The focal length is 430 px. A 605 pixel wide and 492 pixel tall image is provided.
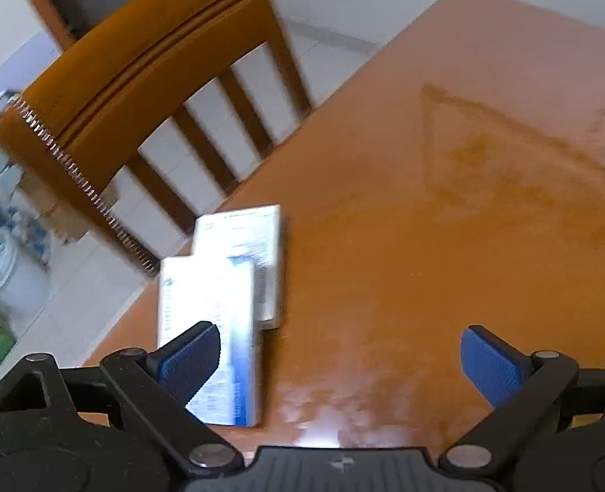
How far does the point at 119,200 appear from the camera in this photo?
5.211 ft

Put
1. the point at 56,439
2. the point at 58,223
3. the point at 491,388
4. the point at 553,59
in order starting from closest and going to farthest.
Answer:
the point at 56,439 < the point at 491,388 < the point at 553,59 < the point at 58,223

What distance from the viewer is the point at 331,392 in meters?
0.29

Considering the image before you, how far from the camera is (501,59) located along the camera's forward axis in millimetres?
403

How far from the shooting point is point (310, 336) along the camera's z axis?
1.023 ft

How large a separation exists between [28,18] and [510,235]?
62.73 inches

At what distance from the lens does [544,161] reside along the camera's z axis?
1.079 ft

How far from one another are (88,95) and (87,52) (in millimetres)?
50

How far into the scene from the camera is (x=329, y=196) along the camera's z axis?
1.208 ft

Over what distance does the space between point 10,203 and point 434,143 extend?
159.2 cm

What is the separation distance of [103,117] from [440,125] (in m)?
0.37

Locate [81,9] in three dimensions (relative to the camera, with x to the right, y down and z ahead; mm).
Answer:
(-1325, -1346, 2014)

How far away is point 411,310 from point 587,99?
0.29 m

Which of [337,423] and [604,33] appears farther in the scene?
[604,33]

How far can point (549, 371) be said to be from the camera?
7.5cm

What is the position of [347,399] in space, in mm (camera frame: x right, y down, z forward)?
(29, 105, 282)

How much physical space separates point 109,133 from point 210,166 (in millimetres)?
164

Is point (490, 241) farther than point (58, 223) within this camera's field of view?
No

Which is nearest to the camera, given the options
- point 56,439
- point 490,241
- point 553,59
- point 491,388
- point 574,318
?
point 56,439

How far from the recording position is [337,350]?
30.1 cm

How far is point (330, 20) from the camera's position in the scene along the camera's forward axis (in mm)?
1608

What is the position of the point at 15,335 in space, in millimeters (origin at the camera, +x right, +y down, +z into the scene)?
(-1098, 348, 1364)

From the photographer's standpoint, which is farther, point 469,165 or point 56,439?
point 469,165
